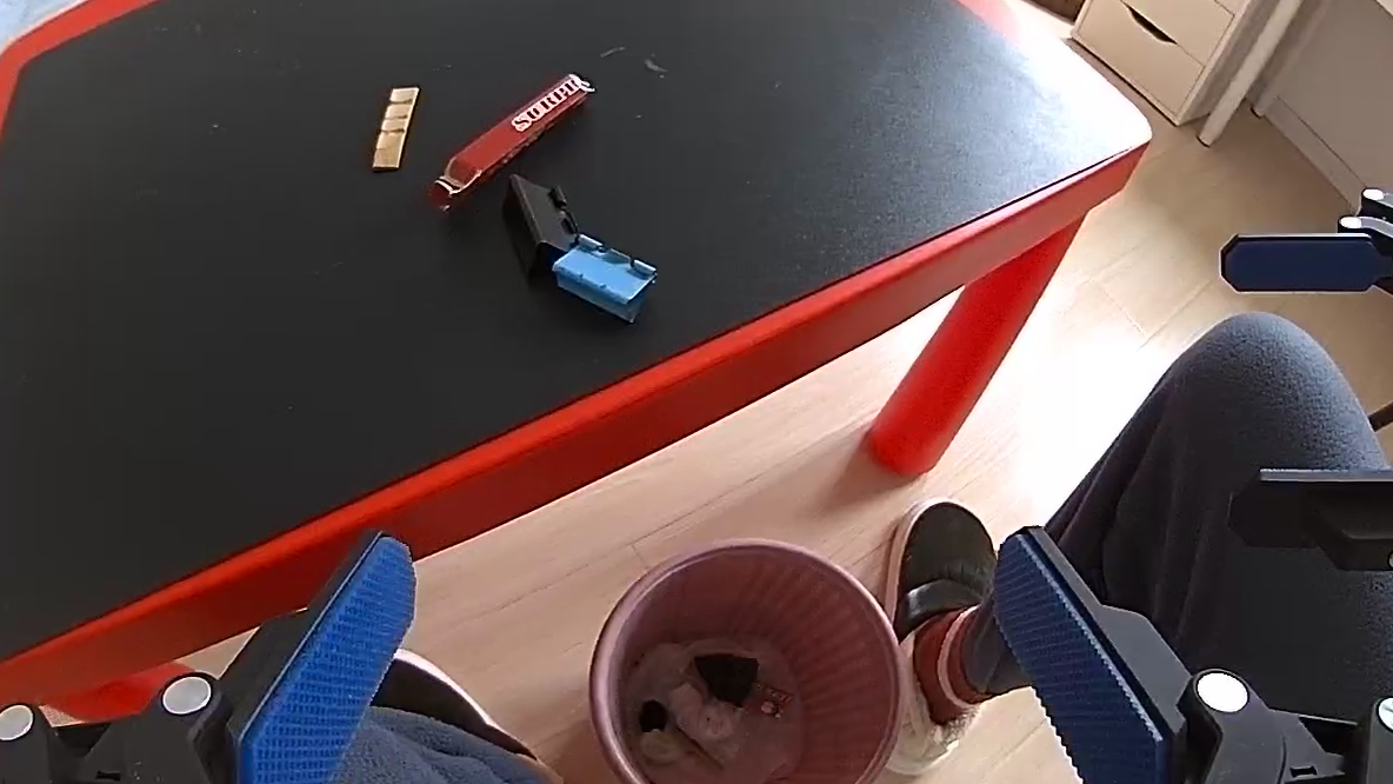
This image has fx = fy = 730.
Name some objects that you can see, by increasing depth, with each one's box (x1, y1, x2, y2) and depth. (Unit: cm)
1. blue and black clip: [505, 174, 658, 321]; 25.7 cm
2. red candy wrapper: [429, 74, 594, 210]; 28.1 cm
3. black shoe: [880, 499, 997, 777]; 65.0 cm

